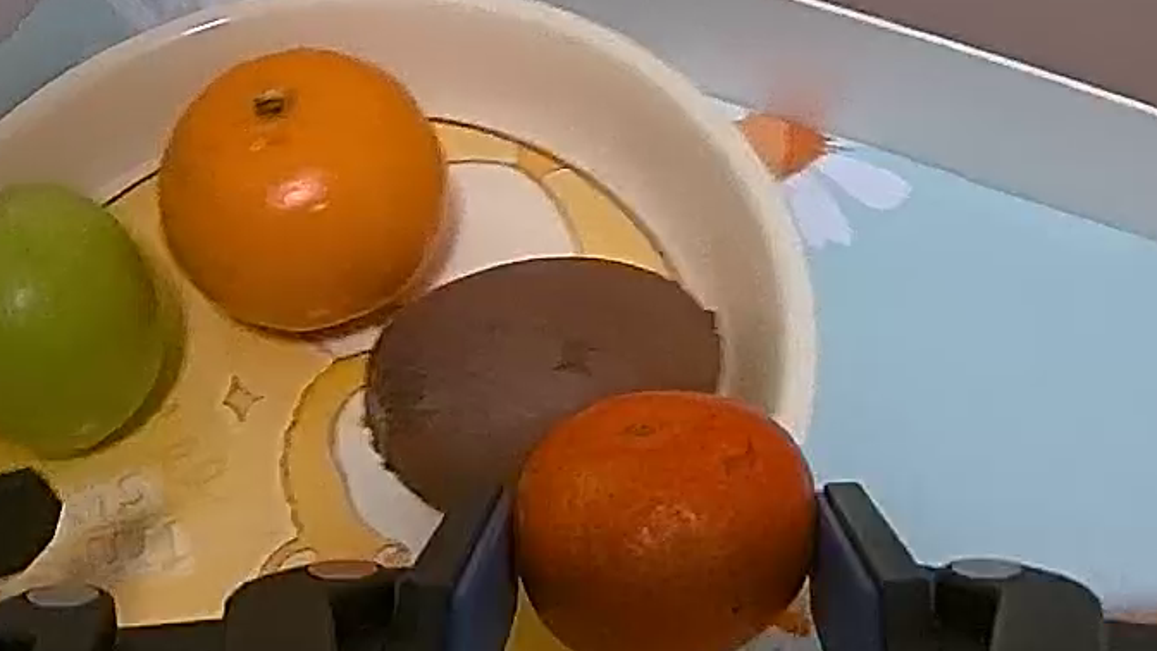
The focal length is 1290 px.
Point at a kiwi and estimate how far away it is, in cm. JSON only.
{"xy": [541, 355], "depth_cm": 22.4}
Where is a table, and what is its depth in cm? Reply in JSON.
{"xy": [1068, 355], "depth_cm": 26.9}
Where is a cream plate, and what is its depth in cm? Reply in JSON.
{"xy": [775, 219], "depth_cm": 25.3}
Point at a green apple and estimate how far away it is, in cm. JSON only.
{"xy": [47, 312], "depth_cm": 23.1}
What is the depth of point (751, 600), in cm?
12.8
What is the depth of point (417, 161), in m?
0.26
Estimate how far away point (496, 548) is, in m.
0.12
